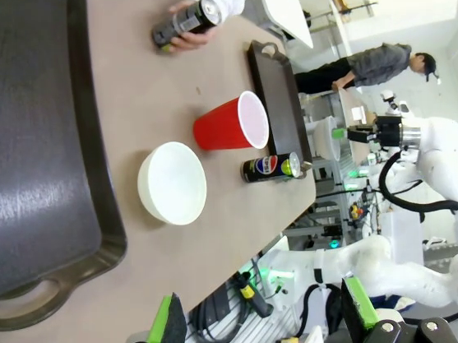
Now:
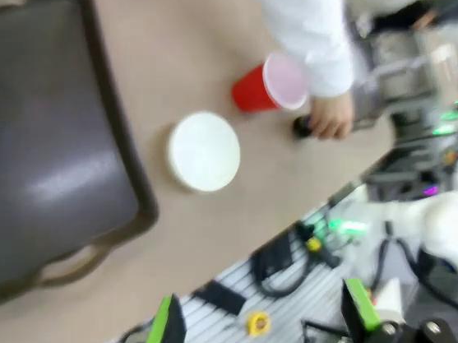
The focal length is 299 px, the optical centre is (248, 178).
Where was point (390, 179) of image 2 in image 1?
[298, 234]
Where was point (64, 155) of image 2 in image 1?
[26, 163]
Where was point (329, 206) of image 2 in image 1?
[258, 256]
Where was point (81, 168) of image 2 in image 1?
[43, 183]
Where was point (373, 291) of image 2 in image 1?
[299, 340]
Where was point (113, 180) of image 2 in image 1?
[77, 204]
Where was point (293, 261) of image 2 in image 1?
[230, 310]
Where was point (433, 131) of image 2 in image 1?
[342, 188]
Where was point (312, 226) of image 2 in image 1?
[248, 273]
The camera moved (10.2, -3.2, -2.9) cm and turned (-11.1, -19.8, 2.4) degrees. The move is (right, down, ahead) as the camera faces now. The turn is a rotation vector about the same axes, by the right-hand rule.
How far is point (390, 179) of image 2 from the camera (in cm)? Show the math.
Same point in image 1: (298, 234)
Lens distortion: too large to triangulate
Depth ≈ 276.4 cm
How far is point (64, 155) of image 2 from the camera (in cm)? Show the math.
Same point in image 1: (26, 163)
Lens distortion: too large to triangulate
Depth ≈ 33.3 cm
